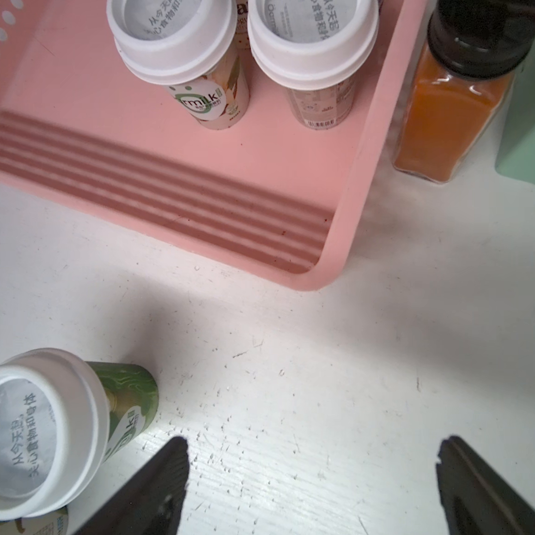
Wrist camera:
Operator: Break down the path from the hand to the pink basket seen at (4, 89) into its three gripper-frame parts. (Unit: centimetres)
Robot: 25.7 cm to the left; 10.1 cm up; 22.9 cm forward
Operator: gripper to the yogurt cup seen at (174, 37) move?? left right up down fwd back
(Unit: centimetres)
Robot: 7.3 cm to the left; 11.9 cm up; 13.3 cm forward
